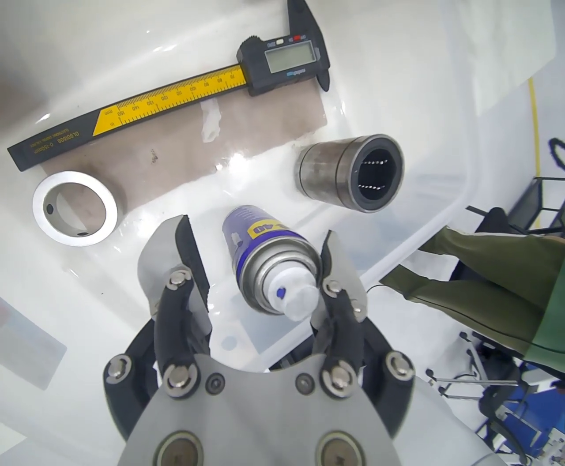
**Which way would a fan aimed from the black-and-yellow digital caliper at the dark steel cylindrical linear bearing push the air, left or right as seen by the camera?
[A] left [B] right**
[B] right

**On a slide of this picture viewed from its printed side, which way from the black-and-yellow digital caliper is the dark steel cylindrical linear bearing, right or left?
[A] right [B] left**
[A] right

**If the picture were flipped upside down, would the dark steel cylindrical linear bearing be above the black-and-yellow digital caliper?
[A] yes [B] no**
[A] yes

